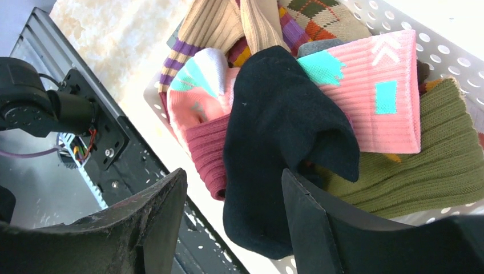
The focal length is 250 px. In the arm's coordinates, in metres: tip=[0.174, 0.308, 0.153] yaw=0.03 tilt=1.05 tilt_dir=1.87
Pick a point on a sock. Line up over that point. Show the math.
Sock: pixel (285, 115)
Going straight down, the gripper lands at: (265, 172)
Offset right in the picture ≈ 0.021 m
Offset up in the picture ≈ 0.041 m
Picture right, in the arm's axes = (cos(yaw), sin(yaw)) = (cos(0.03), sin(0.03)) = (1.000, 0.030)
Picture up, in the arm's axes = (-sin(yaw), cos(yaw)) = (-0.030, 1.000)
Move = offset right × picture right + offset up × picture up = 0.021 × (1.000, 0.030) + 0.041 × (-0.030, 1.000) = (0.020, 0.042) m
Target = tip + move = (0.174, 0.308) + (0.020, 0.042) = (0.194, 0.350) m
Length of the move = √(0.020² + 0.042²) = 0.047 m
Already lined up (within 0.02 m)? 0.047 ≥ 0.02, so no
